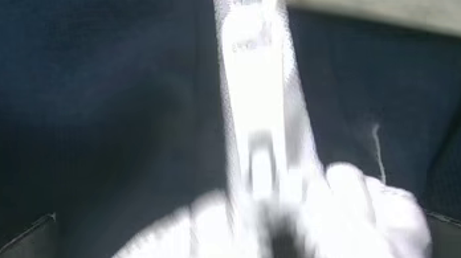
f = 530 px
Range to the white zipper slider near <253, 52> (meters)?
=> approx. 0.094 meters
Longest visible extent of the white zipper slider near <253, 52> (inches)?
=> approx. 1.4 inches
